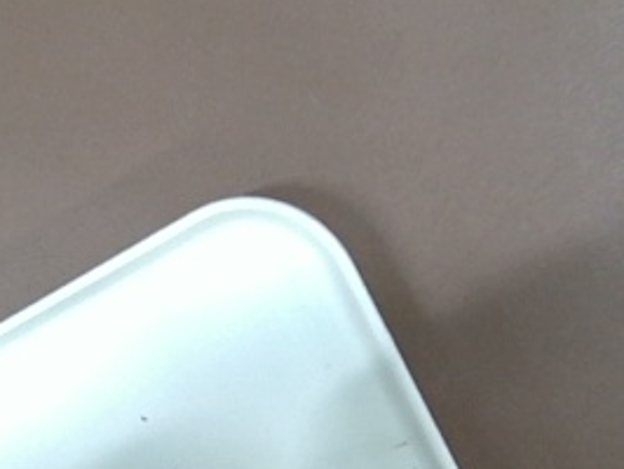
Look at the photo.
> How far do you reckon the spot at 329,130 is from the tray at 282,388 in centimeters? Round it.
8 centimeters
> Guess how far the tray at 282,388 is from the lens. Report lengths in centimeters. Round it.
26 centimeters
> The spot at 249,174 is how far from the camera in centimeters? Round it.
27 centimeters
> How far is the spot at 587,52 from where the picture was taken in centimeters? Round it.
25 centimeters
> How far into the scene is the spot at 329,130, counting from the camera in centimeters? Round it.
26 centimeters
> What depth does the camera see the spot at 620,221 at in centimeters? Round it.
24 centimeters
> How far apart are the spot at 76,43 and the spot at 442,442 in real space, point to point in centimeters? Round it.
16 centimeters
